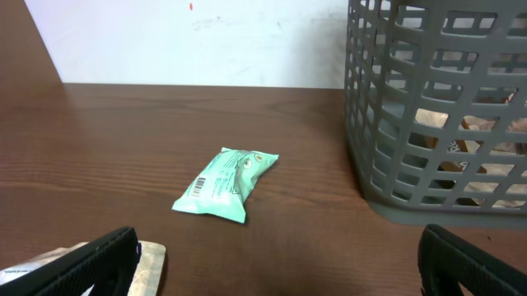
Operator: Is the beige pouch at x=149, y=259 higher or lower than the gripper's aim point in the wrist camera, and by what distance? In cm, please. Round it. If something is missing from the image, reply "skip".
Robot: You need 13 cm down.
